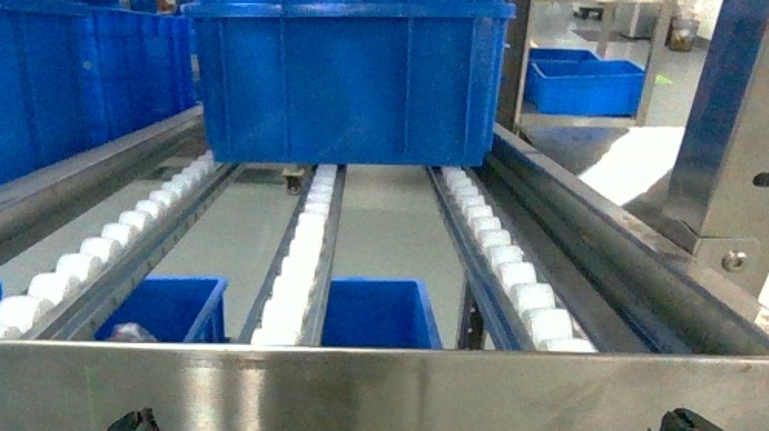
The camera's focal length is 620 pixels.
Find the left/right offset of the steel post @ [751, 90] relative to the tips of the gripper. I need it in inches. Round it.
7 in to the right
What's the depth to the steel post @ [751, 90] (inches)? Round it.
12 in
